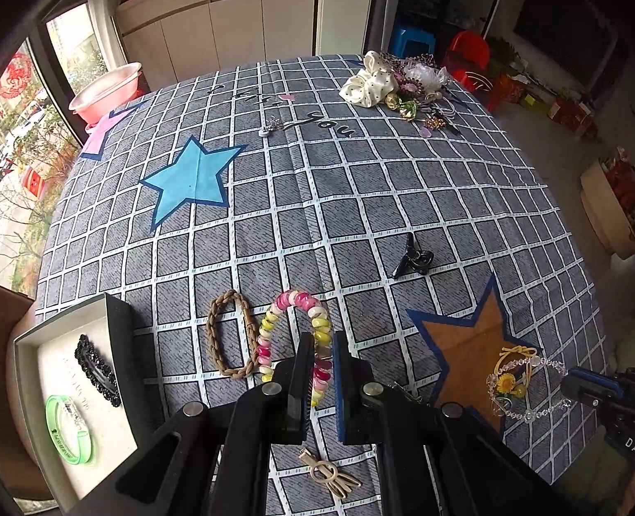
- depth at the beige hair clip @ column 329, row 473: 0.13 m
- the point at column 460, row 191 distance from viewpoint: 0.25 m
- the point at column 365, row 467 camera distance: 0.14 m
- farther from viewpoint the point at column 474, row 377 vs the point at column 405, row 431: the point at column 474, row 377
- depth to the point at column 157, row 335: 0.17 m
